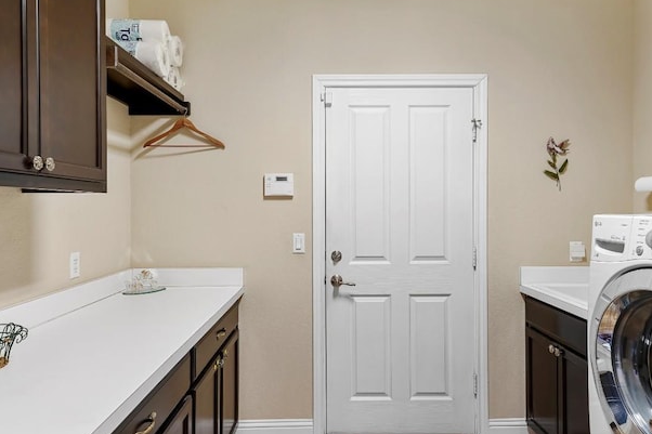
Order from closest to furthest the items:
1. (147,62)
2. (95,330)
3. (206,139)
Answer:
(95,330) < (147,62) < (206,139)

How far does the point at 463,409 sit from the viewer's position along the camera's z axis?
2.48m

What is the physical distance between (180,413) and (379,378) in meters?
1.36

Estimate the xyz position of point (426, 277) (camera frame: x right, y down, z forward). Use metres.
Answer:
(0.58, 0.35, 2.48)

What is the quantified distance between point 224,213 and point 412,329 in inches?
49.9

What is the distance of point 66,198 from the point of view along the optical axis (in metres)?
1.89

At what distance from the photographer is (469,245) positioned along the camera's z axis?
2481 millimetres

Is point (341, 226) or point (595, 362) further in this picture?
point (341, 226)

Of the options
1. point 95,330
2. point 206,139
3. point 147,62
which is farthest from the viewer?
point 206,139

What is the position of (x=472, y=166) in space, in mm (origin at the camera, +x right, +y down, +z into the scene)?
(841, -292, 2478)

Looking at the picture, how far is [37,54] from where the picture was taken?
113cm

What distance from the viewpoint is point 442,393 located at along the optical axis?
2484 mm

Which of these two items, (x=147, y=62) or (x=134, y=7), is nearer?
(x=147, y=62)

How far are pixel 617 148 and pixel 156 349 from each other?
2.63 m

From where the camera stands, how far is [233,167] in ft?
8.11

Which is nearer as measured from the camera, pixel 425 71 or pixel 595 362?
pixel 595 362

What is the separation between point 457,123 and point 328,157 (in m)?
0.76

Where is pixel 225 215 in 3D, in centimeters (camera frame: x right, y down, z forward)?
(-57, -1, 247)

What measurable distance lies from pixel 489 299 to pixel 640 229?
124 cm

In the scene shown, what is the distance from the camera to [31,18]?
111 cm

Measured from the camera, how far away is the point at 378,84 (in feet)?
8.06

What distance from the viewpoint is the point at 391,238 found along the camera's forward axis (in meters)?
2.47

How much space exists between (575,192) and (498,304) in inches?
31.1
